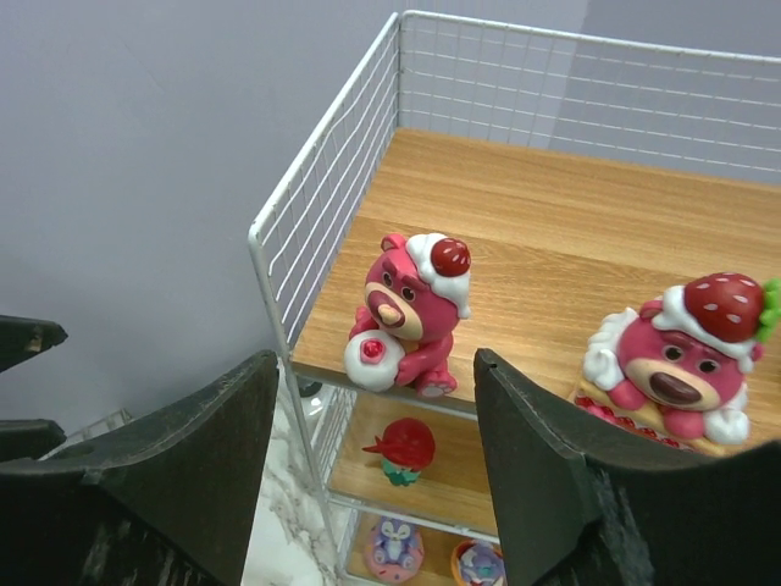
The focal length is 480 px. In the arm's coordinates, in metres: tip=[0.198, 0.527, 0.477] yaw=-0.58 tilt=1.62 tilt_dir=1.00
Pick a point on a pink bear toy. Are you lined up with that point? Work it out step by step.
Pink bear toy: at (416, 292)
Spot straight below the gripper: (375, 420)
Offset right in the image ≈ 0.014 m
Offset up in the image ≈ 0.017 m
Image right, in the arm's axes = (cos(yaw), sin(yaw)) = (cos(-0.58), sin(-0.58)) = (0.836, -0.548)
Image up, in the arm's axes = (-sin(yaw), cos(yaw)) = (0.548, 0.836)
Move = offset right · image right + offset up · image up = 0.014 · (0.836, -0.548) + 0.017 · (0.548, 0.836) = (0.021, 0.007) m
Target = tip + move = (0.198, 0.527) + (0.021, 0.007) = (0.219, 0.534) m
Distance to move = √(0.021² + 0.007²) = 0.022 m
Lined up (within 0.02 m)? 0.022 ≥ 0.02, so no
